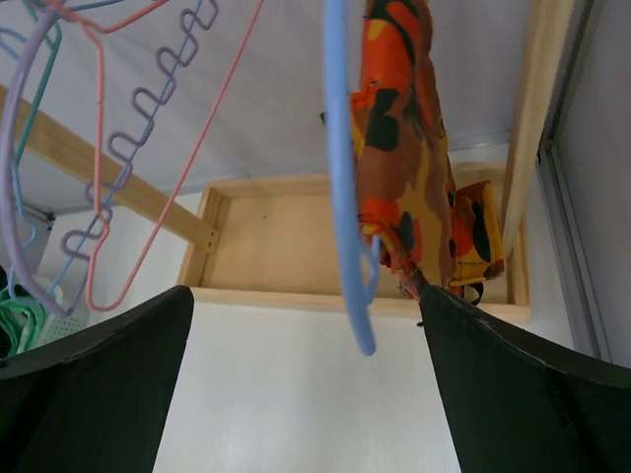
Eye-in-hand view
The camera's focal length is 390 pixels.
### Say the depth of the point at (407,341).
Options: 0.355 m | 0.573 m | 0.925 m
0.573 m

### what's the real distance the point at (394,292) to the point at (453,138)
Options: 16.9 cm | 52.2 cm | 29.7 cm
29.7 cm

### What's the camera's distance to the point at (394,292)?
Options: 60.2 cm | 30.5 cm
60.2 cm

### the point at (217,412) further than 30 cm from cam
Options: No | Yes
Yes

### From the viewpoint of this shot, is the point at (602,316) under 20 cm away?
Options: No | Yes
No

